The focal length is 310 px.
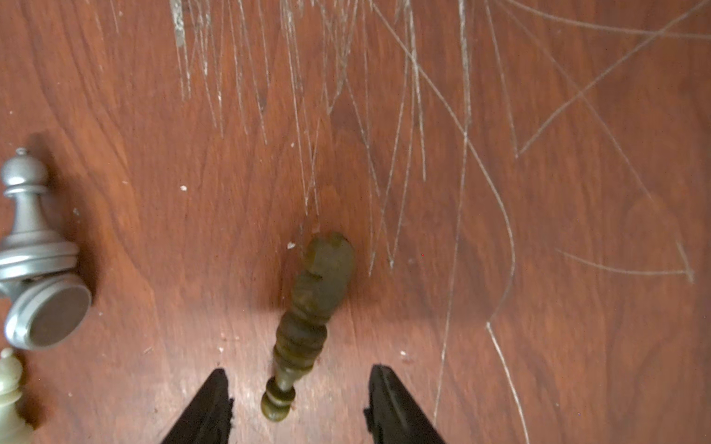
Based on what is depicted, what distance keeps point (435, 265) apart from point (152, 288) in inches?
4.08

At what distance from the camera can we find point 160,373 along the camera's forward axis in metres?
0.114

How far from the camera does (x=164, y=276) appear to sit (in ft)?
0.353

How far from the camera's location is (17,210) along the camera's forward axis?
0.087m

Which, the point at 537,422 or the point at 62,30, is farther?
the point at 537,422

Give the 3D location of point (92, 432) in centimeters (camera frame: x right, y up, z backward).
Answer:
(-10.8, -8.1, -11.6)

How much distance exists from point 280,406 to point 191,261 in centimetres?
5.8

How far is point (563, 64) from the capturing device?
0.356ft

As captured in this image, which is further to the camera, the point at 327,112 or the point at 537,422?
the point at 537,422

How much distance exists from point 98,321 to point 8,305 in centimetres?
3.7

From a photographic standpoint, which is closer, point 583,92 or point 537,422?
point 583,92

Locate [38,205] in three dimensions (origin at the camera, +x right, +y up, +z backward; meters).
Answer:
(-0.108, 0.005, -0.091)

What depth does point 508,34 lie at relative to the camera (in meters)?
0.105

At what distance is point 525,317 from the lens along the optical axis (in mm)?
123

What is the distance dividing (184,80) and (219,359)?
0.096 metres

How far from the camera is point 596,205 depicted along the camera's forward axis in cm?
11.8

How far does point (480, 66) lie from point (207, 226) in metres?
0.104

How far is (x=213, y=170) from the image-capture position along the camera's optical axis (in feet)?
0.337

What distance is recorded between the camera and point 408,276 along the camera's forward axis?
0.116 metres

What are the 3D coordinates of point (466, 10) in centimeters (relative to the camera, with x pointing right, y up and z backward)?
(3.4, 6.2, -10.2)
